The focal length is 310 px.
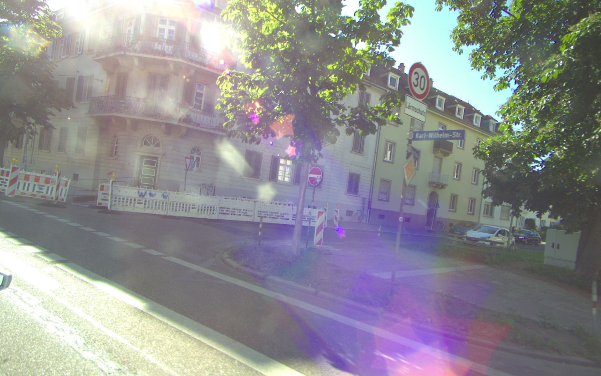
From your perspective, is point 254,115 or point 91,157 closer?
point 254,115

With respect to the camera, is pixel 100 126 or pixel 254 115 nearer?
pixel 254 115

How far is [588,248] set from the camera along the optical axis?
8976mm

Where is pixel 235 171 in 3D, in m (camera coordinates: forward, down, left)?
(19.66, -1.50, 4.21)

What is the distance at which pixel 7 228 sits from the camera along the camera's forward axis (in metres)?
6.63

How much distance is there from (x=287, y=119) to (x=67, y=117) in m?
22.3

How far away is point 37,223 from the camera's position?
7752 mm

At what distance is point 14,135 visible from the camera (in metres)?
15.7

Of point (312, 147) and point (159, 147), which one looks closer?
point (312, 147)

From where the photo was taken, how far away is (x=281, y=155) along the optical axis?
21.3 metres

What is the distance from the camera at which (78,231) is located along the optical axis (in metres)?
7.51

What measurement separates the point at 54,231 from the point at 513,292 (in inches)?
423

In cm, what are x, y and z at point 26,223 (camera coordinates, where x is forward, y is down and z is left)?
(745, 64, 664)

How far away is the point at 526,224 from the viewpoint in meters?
49.9

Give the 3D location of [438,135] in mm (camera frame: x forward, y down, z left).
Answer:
(4953, -940, -2196)

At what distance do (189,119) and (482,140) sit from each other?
14433mm

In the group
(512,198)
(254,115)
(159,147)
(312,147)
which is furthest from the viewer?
(159,147)

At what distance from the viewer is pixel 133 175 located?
17874 mm

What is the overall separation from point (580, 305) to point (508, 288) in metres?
1.43

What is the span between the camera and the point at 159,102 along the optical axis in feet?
58.4

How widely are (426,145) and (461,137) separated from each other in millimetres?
27100

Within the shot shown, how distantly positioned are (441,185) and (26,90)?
31685mm

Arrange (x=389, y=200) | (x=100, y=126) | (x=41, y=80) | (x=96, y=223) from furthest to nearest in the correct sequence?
1. (x=389, y=200)
2. (x=100, y=126)
3. (x=41, y=80)
4. (x=96, y=223)
